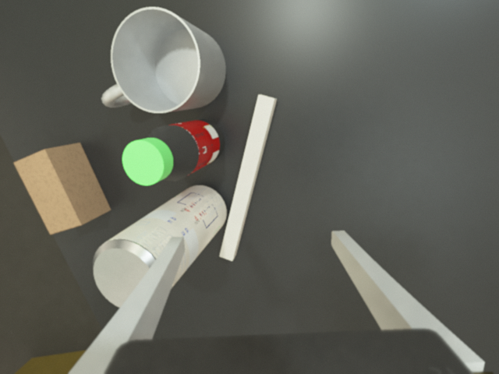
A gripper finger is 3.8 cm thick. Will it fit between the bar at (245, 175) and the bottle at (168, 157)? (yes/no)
no
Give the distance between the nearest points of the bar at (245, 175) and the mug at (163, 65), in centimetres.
3.6
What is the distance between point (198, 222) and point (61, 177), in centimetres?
15.7
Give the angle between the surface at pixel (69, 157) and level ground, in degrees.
90
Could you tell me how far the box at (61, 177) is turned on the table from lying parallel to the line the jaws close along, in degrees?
72
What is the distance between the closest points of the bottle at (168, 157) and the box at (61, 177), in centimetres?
11.7
